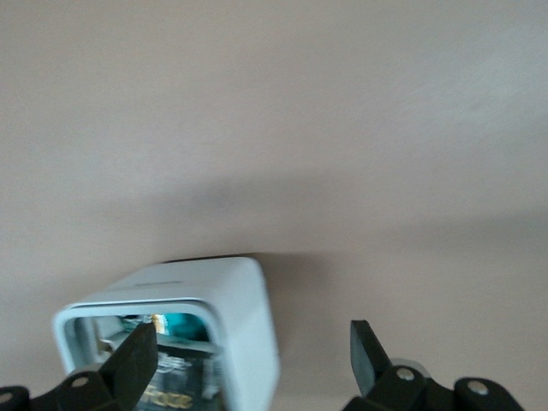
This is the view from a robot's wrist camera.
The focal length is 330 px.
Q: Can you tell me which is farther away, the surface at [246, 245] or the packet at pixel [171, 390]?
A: The surface at [246, 245] is further.
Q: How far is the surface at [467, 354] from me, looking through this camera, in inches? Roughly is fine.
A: Looks like 12 in.
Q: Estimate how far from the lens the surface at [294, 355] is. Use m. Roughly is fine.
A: Roughly 0.35 m from the viewpoint.
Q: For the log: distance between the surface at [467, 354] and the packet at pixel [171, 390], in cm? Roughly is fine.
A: 27 cm or so.
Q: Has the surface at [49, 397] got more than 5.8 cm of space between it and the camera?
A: yep
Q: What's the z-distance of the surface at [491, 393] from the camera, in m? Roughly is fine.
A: It's 0.09 m away.
